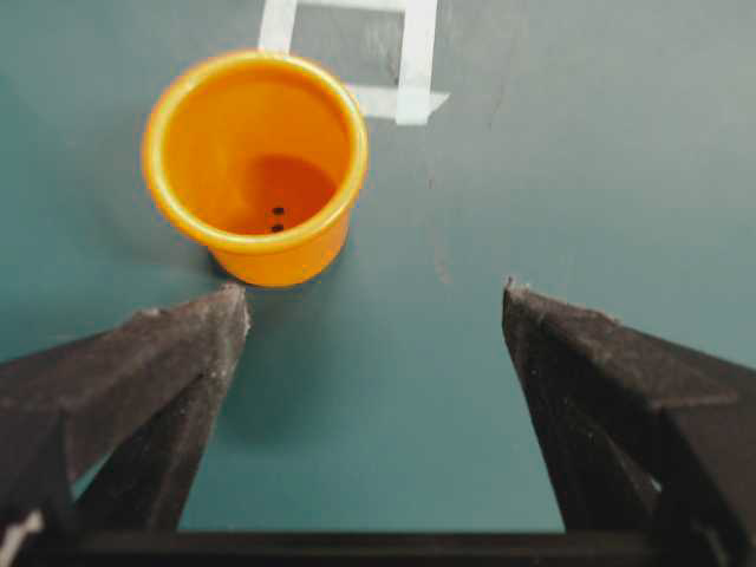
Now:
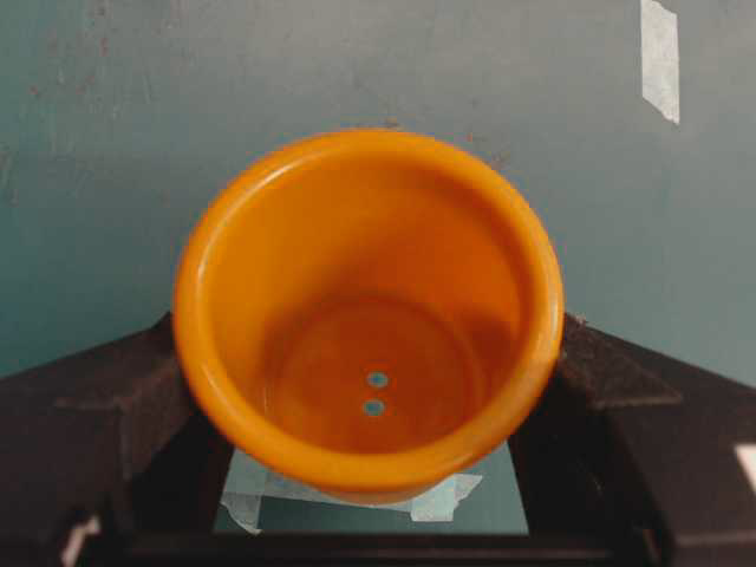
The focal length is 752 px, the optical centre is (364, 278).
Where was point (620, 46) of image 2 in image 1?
out of view
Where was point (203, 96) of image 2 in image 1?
out of view
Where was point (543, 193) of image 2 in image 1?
out of view
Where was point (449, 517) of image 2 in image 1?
[420, 121]
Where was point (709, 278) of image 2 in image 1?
out of view
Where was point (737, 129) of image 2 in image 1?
out of view
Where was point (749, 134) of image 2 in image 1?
out of view
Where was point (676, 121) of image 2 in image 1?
out of view
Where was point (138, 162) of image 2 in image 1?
out of view
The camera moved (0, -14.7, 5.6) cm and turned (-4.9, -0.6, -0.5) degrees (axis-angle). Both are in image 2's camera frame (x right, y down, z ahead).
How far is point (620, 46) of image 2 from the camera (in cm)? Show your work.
In image 1: out of view, so can't triangulate
Depth ~ 24.3 cm
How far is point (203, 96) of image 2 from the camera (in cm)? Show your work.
In image 1: out of view, so can't triangulate
Depth ~ 23.6 cm
